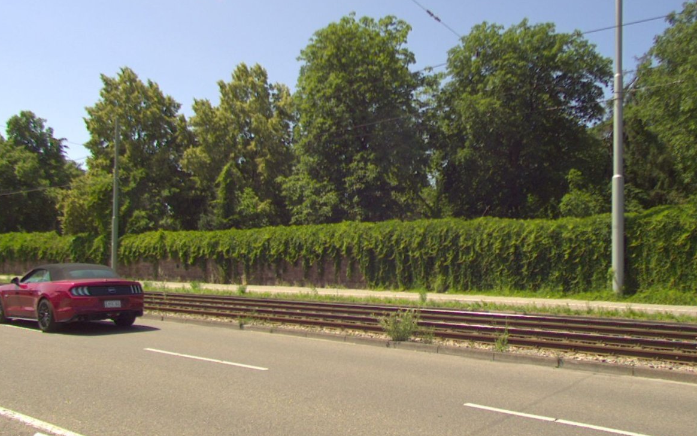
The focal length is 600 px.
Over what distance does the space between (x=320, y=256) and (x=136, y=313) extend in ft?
56.6

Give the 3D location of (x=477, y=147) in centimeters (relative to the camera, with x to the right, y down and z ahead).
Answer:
(670, -356, 3126)

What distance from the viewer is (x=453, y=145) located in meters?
29.5

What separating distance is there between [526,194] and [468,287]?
516 inches

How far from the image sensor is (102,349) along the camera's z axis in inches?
394

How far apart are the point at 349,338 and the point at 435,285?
521 inches

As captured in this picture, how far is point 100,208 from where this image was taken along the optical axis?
40.9m

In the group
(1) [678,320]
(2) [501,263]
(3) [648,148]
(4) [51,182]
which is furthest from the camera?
(4) [51,182]

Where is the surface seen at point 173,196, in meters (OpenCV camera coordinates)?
(-12.32, -1.45, 42.30)

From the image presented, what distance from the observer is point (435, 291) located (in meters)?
23.7

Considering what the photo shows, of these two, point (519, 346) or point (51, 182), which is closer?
point (519, 346)

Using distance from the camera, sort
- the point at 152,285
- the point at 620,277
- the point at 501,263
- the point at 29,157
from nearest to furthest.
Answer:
the point at 152,285 → the point at 620,277 → the point at 501,263 → the point at 29,157

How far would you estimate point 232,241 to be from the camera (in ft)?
106

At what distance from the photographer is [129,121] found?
44201mm

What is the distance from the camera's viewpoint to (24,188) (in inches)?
2445

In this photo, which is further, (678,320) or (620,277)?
(620,277)

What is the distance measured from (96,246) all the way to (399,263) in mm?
25216

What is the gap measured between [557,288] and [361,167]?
39.6 ft

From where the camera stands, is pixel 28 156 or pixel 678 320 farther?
pixel 28 156

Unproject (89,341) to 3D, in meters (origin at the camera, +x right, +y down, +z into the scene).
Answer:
(-4.89, 2.26, 11.19)

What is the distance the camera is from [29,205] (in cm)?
6075

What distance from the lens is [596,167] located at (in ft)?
107

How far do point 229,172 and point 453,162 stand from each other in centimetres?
1447
